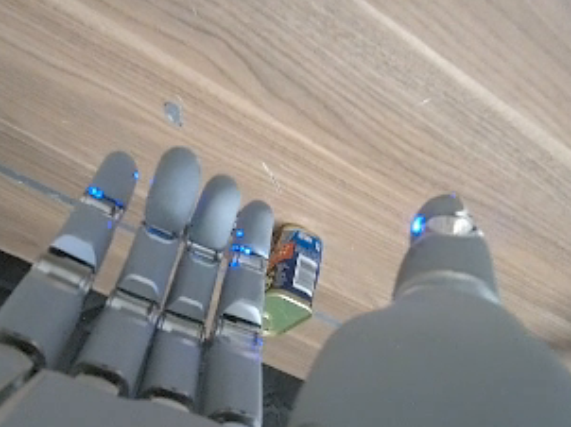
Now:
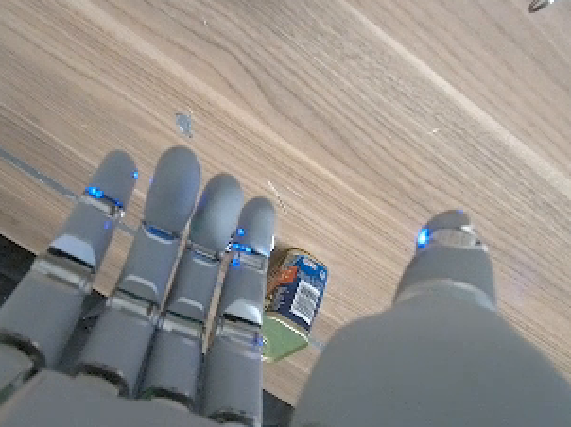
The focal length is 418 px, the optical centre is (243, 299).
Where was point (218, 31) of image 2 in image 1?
[208, 18]
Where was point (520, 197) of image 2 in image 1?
[507, 156]
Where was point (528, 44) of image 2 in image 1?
[514, 13]
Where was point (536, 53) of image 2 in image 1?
[521, 22]
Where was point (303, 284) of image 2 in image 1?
[301, 258]
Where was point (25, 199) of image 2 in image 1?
[2, 201]
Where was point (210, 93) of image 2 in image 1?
[201, 80]
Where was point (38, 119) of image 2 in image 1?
[15, 120]
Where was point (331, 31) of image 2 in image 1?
[324, 11]
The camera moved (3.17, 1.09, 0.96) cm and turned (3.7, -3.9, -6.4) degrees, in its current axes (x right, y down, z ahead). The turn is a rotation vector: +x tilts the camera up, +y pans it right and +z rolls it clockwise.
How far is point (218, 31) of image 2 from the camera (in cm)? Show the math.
In image 1: (208, 18)
Lens distortion: small, but non-square pixels can throw off triangulation
Estimated depth ≈ 28.8 cm
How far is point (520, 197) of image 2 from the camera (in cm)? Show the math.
In image 1: (507, 156)
Lens distortion: small, but non-square pixels can throw off triangulation
Estimated depth ≈ 29.5 cm
